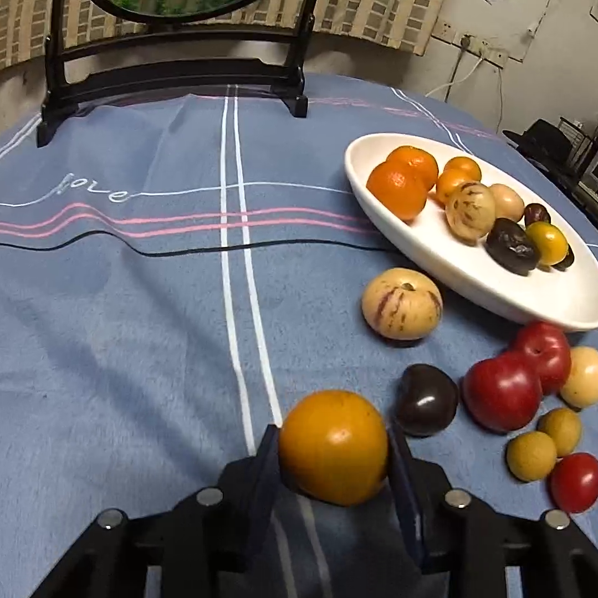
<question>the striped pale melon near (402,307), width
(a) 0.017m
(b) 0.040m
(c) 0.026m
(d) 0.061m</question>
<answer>b</answer>
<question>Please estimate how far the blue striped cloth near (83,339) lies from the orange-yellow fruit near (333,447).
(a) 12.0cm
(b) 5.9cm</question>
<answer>a</answer>
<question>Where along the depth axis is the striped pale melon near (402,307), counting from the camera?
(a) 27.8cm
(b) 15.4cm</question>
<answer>b</answer>
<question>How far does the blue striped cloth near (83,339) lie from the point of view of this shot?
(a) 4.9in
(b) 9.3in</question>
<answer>a</answer>
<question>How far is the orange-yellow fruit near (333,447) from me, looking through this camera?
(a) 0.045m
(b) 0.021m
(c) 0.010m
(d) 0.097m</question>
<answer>d</answer>
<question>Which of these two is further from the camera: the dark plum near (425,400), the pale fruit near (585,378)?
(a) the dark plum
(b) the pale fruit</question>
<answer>b</answer>
